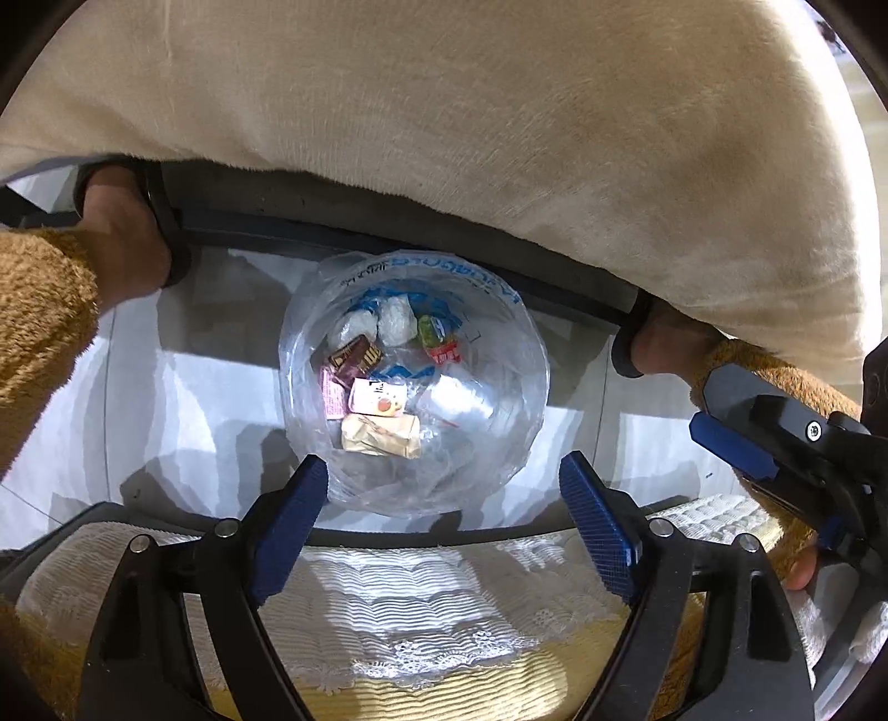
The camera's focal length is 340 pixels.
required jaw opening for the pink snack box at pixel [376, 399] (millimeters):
40
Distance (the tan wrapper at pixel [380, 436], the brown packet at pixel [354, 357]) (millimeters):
96
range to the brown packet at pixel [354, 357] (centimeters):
36.5
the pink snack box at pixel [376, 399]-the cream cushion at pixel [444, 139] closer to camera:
cream cushion
